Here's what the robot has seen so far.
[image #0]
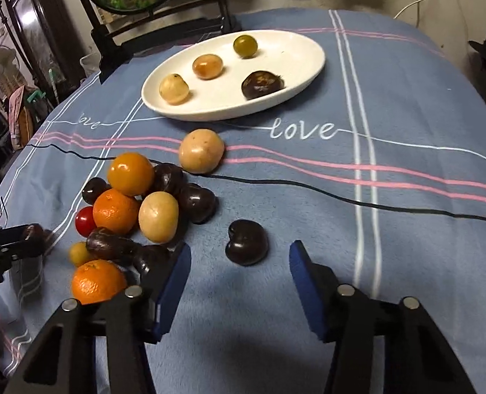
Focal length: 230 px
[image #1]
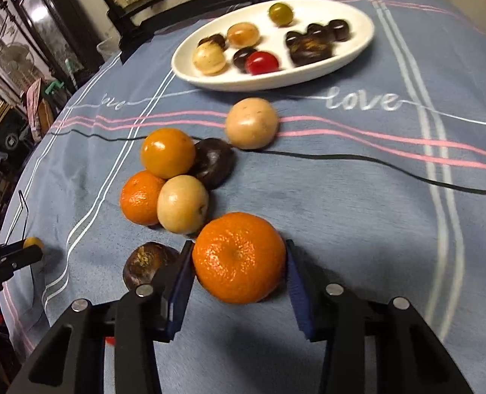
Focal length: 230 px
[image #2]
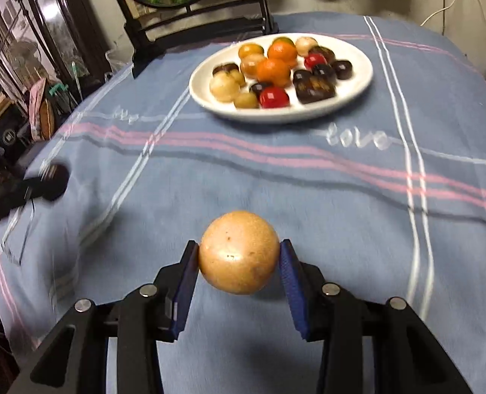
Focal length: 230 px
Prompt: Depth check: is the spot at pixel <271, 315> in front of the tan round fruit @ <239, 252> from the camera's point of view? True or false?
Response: False.

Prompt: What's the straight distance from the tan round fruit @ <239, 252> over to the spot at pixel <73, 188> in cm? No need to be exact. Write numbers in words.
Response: Thirty centimetres.

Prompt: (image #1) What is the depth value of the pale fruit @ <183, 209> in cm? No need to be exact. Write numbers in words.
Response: Fourteen centimetres.

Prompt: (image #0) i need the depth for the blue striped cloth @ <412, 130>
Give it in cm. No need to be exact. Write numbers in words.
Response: Eighteen centimetres.

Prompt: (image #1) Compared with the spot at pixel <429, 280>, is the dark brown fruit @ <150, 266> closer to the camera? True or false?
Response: False.

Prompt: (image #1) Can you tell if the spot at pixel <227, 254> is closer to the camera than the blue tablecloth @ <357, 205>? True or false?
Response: True.

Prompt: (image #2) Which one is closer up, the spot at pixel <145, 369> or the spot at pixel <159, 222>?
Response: The spot at pixel <145, 369>.

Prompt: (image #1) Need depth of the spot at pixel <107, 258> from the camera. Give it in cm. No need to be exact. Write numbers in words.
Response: Eighteen centimetres.

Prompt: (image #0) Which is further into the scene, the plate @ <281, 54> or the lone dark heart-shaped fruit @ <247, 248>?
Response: The plate.

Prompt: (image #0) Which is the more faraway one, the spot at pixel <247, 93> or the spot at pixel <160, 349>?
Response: The spot at pixel <247, 93>.

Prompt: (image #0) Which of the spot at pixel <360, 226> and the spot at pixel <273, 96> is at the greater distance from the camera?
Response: The spot at pixel <273, 96>.

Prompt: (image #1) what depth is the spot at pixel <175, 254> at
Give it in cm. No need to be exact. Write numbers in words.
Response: Fifteen centimetres.

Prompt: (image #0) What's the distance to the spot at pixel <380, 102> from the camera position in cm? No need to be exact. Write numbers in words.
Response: Twenty-one centimetres.

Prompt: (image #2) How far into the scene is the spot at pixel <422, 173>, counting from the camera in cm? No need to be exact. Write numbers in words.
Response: Sixteen centimetres.

